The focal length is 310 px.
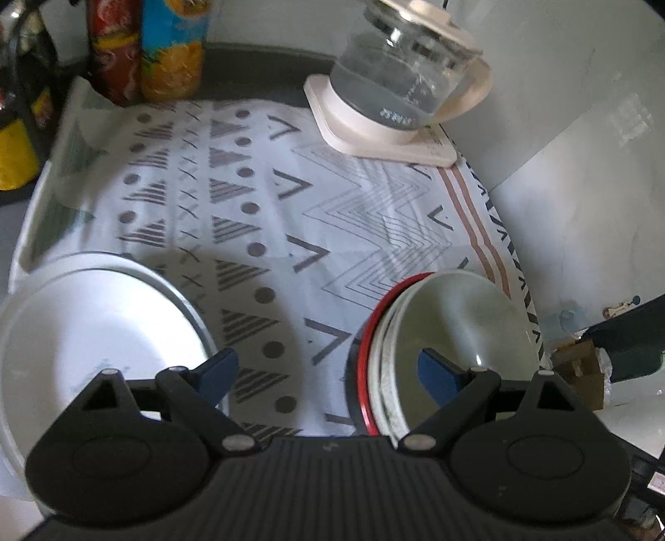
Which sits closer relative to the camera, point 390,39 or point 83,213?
point 83,213

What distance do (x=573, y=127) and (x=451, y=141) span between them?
0.59 meters

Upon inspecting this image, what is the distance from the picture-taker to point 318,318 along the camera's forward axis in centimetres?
26.9

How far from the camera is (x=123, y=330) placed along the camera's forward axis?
0.649 feet

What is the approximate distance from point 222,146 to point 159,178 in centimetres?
8.0

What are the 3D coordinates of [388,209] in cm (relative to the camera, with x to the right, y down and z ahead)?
(6.9, -7.9, 35.0)

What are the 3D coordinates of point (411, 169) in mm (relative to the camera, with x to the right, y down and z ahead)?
(114, -150, 399)

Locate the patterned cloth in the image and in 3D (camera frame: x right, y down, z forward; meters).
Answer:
(316, 217), at (-0.013, -0.062, 0.311)

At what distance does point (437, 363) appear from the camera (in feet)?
0.40

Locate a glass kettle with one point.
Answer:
(399, 79)

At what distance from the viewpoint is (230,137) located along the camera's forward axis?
312 mm

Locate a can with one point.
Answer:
[112, 54]

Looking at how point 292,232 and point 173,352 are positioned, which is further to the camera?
point 292,232

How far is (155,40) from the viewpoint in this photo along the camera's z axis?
215mm

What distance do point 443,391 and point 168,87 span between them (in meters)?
0.39

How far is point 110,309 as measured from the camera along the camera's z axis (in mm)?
195

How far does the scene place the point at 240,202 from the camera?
287mm

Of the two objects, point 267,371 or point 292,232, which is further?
point 292,232

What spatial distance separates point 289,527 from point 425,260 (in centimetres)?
33.0

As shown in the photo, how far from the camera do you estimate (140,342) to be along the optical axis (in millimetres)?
201
